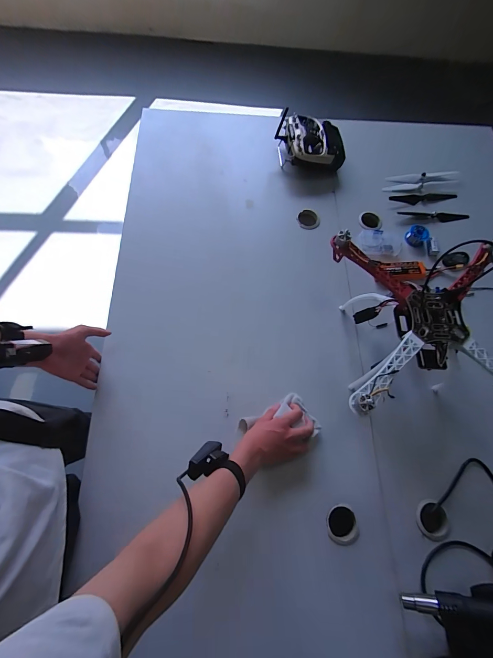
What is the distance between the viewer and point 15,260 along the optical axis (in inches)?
66.64

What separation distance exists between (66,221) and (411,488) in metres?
1.94

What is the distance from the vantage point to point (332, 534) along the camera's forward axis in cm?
58.4

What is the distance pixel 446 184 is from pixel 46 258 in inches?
80.32

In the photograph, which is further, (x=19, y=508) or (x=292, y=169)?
(x=292, y=169)

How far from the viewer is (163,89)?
216.9 cm

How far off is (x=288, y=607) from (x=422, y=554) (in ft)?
1.12

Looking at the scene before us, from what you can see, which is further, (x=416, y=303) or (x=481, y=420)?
(x=481, y=420)

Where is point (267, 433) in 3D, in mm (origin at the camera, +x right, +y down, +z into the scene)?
(39, 198, 561)

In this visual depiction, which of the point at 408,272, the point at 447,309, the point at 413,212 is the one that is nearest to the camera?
the point at 447,309

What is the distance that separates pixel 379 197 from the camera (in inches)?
34.31

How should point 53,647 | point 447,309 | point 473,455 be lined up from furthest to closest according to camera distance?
1. point 473,455
2. point 447,309
3. point 53,647

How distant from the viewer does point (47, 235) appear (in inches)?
66.27

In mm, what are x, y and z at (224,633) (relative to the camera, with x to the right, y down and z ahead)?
(-50, 696, 677)

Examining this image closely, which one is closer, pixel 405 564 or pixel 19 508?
pixel 19 508

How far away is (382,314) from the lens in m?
0.73

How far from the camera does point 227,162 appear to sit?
883mm

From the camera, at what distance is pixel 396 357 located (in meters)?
0.52

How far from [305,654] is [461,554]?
390 millimetres

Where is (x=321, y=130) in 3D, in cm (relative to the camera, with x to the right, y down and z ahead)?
(21.5, -57.0, 85.1)

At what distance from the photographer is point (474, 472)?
619 millimetres

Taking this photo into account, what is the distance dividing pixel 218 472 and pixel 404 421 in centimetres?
44.4

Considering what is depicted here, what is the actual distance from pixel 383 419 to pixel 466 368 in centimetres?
22.9
